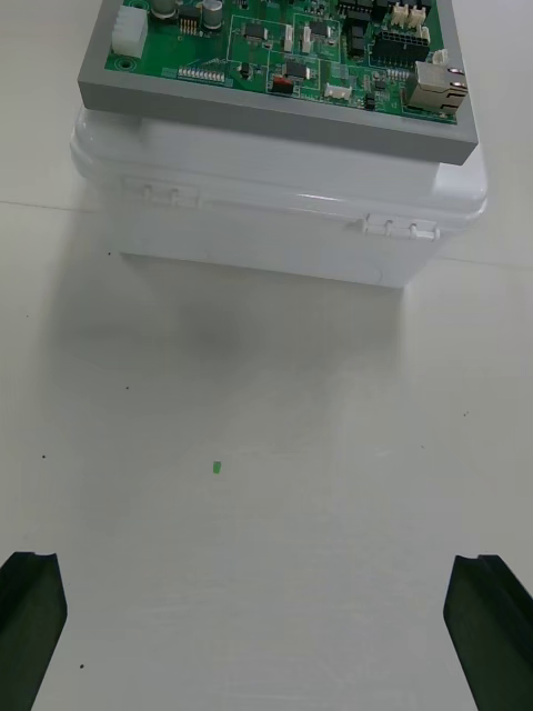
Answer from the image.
[request] I need the width of the white multi-pin housing at pixel <130, 30>. [cm] Leave out the unit.
[reply] 1.4
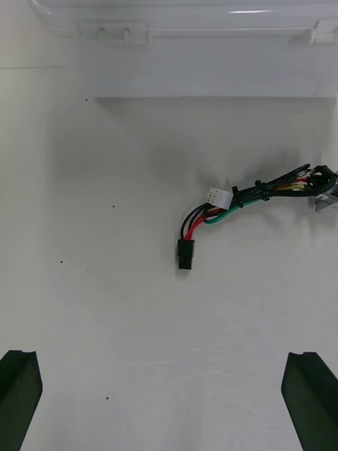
[request] I need the width of the black plug. [cm] Leave out the unit.
[reply] 1.3
